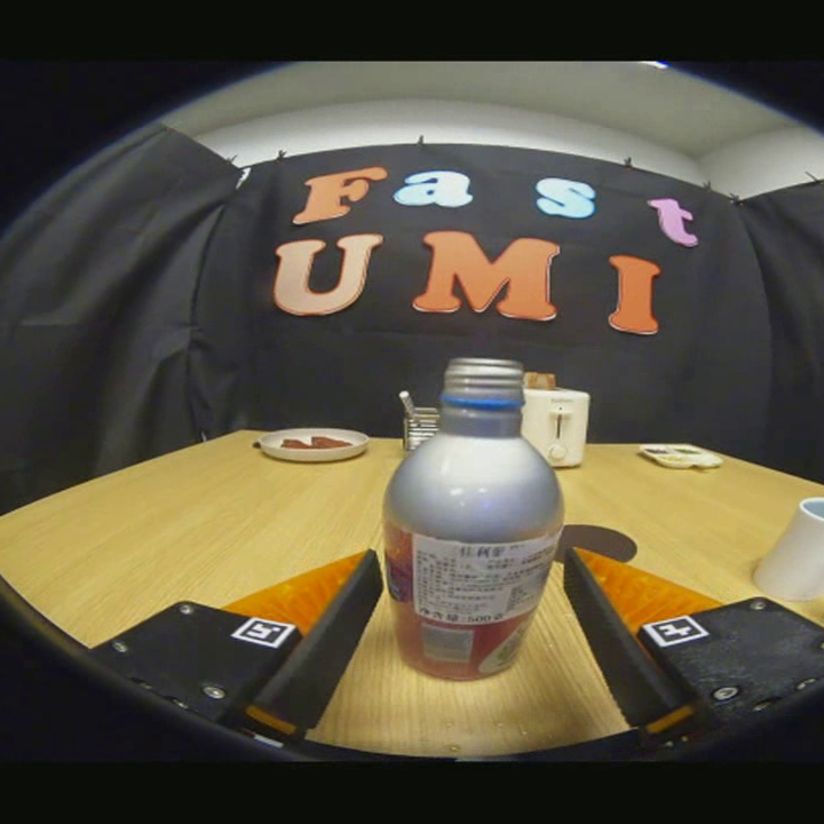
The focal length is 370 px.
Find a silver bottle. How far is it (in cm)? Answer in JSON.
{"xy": [472, 491], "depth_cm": 11.9}
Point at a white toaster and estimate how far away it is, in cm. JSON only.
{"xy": [555, 424], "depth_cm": 65.6}
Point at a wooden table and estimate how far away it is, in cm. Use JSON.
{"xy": [180, 525], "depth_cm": 29.0}
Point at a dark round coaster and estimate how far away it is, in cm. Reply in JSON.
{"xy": [600, 540], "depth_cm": 34.8}
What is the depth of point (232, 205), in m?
0.85
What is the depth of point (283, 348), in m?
0.95
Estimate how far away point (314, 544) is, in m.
0.30
